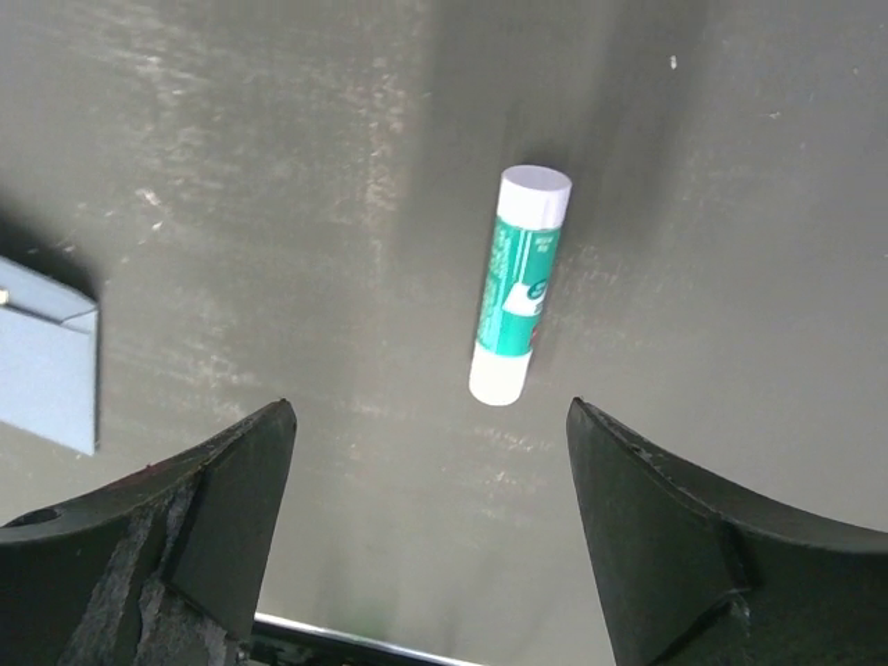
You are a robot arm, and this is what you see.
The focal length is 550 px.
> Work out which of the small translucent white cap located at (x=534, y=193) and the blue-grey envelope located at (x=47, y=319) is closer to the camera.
small translucent white cap
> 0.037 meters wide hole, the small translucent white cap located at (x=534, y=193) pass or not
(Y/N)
Y
